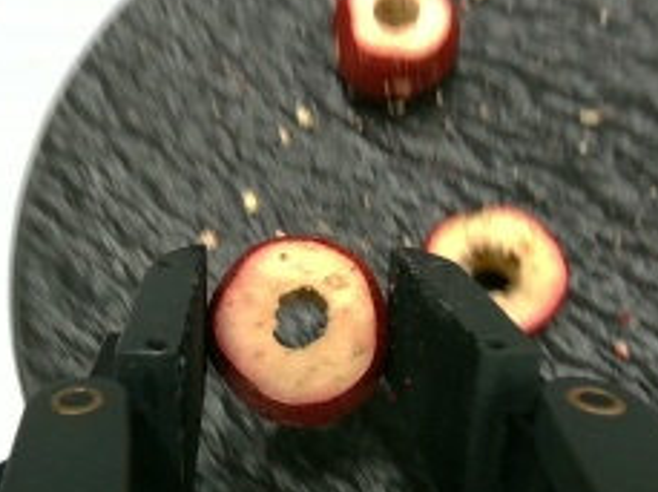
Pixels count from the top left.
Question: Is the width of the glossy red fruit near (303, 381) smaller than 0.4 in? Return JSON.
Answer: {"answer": false}

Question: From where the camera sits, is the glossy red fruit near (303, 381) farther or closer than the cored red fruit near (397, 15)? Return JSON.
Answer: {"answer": "closer"}

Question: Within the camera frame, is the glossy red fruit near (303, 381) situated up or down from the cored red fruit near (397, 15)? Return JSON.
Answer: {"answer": "down"}

